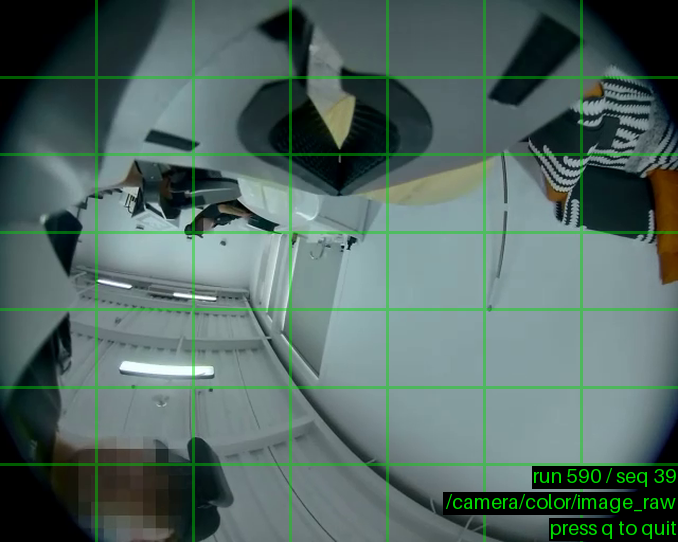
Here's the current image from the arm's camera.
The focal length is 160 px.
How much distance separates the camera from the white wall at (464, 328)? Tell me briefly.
Roughly 72 cm.
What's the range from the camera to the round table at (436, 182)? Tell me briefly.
Approximately 48 cm.
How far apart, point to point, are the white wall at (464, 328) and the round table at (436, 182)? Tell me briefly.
Looks like 76 cm.
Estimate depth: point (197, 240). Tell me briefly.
Somewhere near 392 cm.
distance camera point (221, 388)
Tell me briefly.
156 cm or so.
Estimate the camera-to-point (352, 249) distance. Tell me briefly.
149 cm.
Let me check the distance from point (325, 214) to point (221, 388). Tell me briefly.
Estimated: 249 cm.
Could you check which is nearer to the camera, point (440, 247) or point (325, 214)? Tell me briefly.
That's point (440, 247).
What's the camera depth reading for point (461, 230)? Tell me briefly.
It's about 79 cm away.
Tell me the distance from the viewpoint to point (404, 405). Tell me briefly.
Point (404, 405) sits about 88 cm away.
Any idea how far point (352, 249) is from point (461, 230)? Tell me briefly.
It's about 91 cm.
